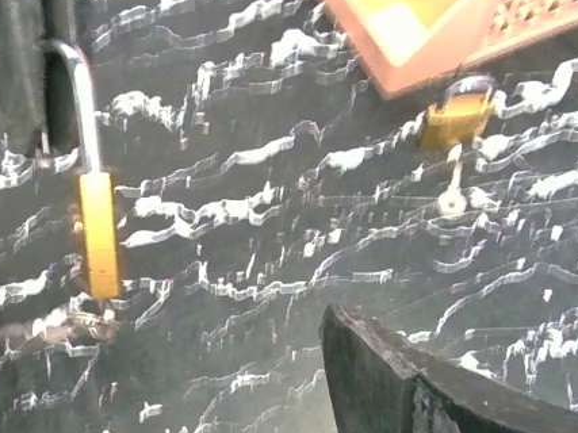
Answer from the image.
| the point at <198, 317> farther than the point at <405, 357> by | 31 cm |
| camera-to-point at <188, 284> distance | 43 cm |
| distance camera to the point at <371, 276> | 44 cm |
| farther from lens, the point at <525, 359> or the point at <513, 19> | The point at <513, 19> |
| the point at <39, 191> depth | 47 cm |
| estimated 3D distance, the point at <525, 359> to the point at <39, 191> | 38 cm |
